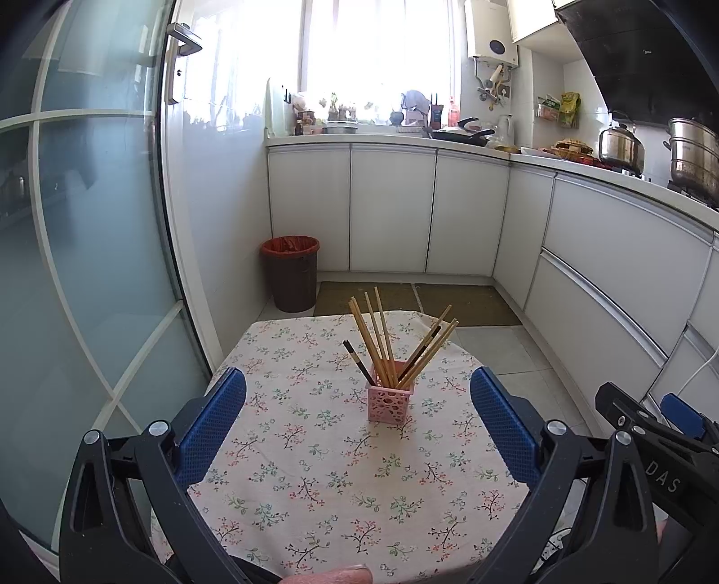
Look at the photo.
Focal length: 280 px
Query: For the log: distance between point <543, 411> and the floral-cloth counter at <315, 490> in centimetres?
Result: 80.8
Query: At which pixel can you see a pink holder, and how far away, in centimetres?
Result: <389, 403>, 44.4 cm
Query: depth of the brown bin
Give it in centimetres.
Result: 116.2
